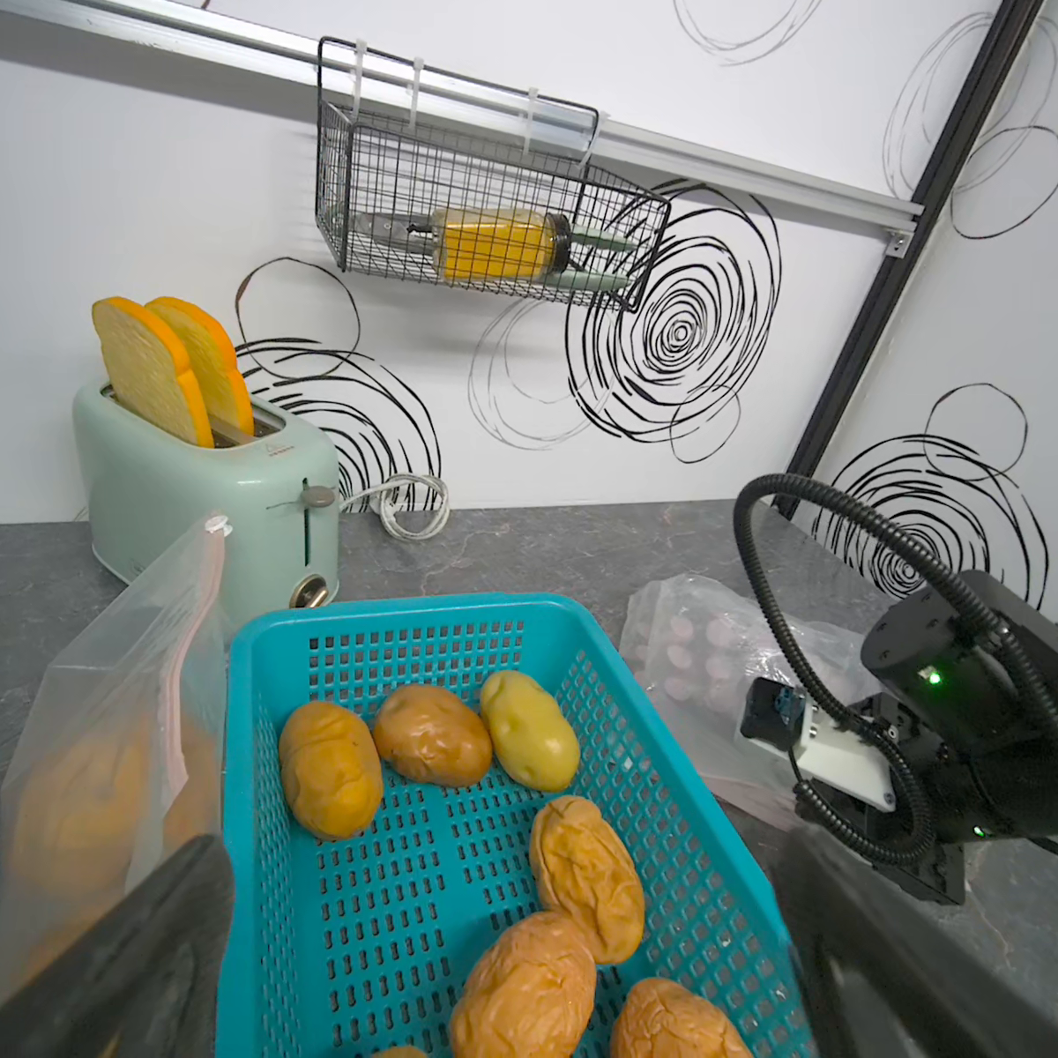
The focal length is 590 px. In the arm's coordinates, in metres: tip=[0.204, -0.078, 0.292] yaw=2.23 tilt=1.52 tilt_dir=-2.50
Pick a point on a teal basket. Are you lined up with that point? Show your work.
Teal basket: at (391, 609)
Spot straight below the gripper: below the image
Offset right in the image ≈ -0.038 m
Offset up in the image ≈ 0.292 m
Image right, in the arm's axes = (cos(yaw), sin(yaw)) = (cos(2.23), sin(2.23)) = (-0.612, 0.790)
Image up, in the arm's axes = (-sin(yaw), cos(yaw)) = (-0.790, -0.612)
Move = offset right · image right + offset up · image up = -0.038 · (-0.612, 0.790) + 0.292 · (-0.790, -0.612) = (-0.207, -0.209) m
Target = tip + move = (0.204, -0.078) + (-0.207, -0.209) = (-0.003, -0.287) m
Distance to move = √((-0.207)² + (-0.209)²) = 0.294 m
Lined up (within 0.02 m)? 0.294 ≥ 0.02, so no
